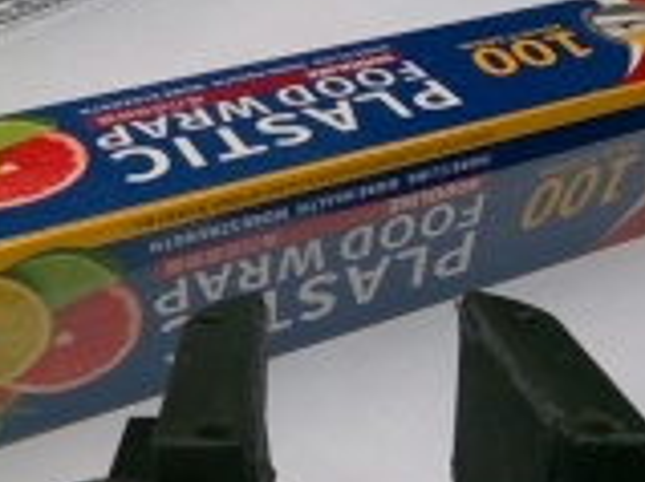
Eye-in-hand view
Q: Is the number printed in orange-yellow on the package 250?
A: No, it is 100.
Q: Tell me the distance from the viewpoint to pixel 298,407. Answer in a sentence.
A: It's 208mm away.
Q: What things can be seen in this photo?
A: A box of plastic food wrap on a white surface and two dark gripper fingers are in view.
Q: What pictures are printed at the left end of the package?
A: Slices of citrus fruit in red, yellow and green are printed there.
